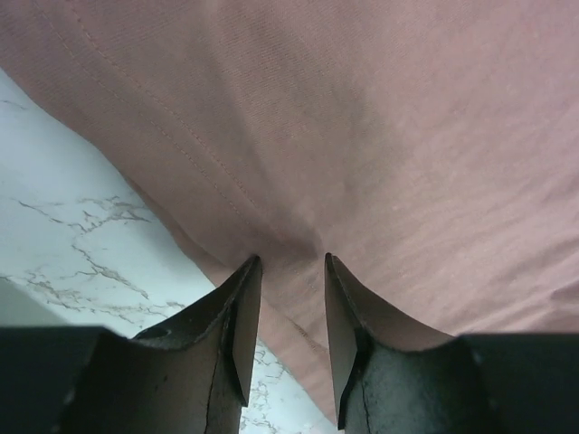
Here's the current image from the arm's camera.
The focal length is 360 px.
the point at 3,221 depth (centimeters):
11.6
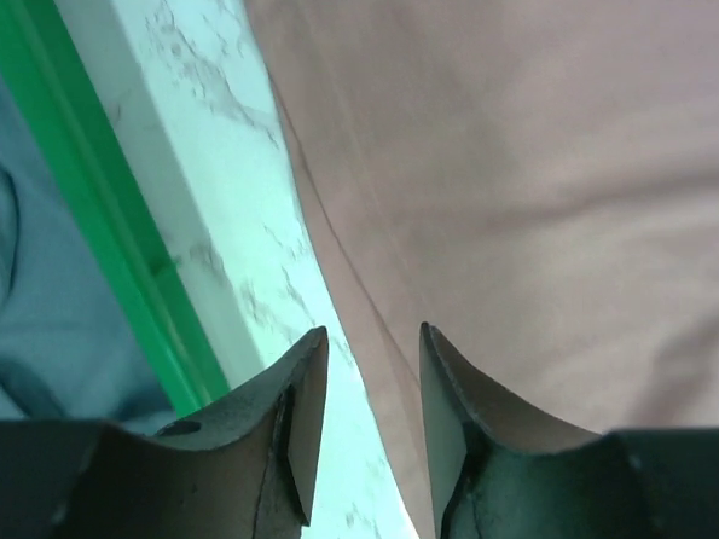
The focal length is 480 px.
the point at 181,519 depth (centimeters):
5.0
